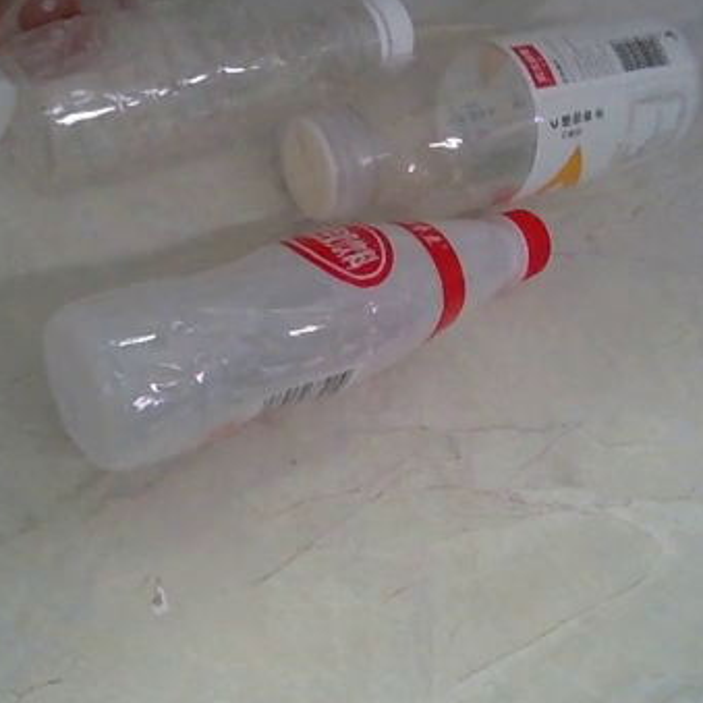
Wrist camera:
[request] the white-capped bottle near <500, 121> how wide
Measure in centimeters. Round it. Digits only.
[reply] 6
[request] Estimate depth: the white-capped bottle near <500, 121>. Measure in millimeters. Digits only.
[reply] 306
